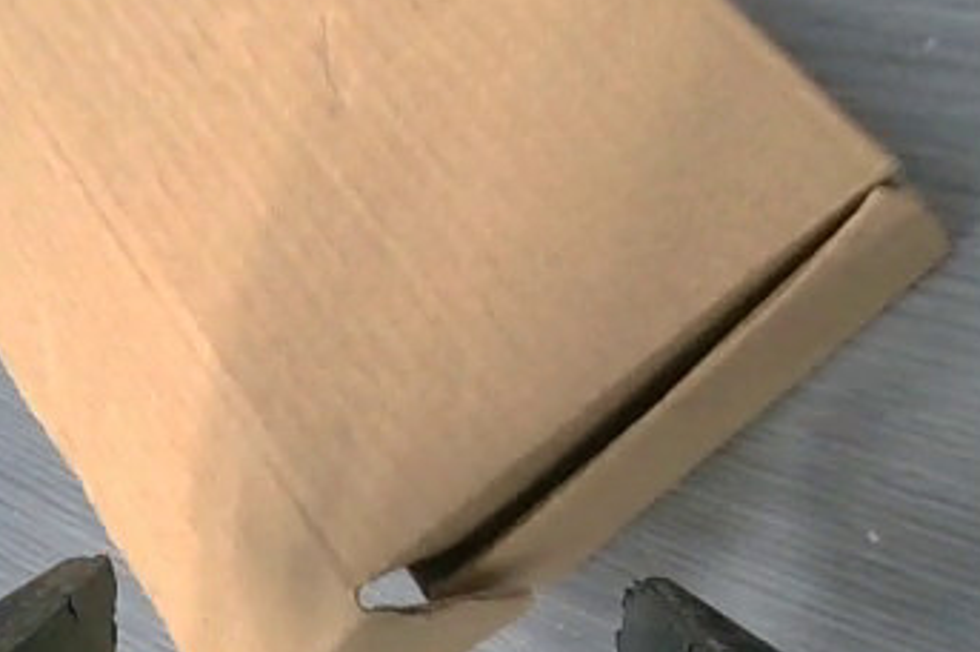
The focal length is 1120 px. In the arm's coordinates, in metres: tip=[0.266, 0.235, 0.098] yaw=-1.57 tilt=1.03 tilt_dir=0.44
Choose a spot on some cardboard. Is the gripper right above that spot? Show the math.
Cardboard: at (384, 215)
Where the gripper would land: (450, 579)
Error right in the image ≈ -0.006 m
Error up in the image ≈ 0.053 m
Image right, in the arm's axes = (cos(yaw), sin(yaw)) = (cos(-1.57), sin(-1.57)) = (0.001, -1.000)
Image up, in the arm's axes = (-sin(yaw), cos(yaw)) = (1.000, 0.001)
Move = error right · image right + error up · image up = -0.006 · (0.001, -1.000) + 0.053 · (1.000, 0.001) = (0.053, 0.006) m
New position = tip + move = (0.266, 0.235) + (0.053, 0.006) = (0.319, 0.241) m
Distance to move = √(0.053² + 0.006²) = 0.053 m
Lined up (within 0.02 m)? 0.053 ≥ 0.02, so no
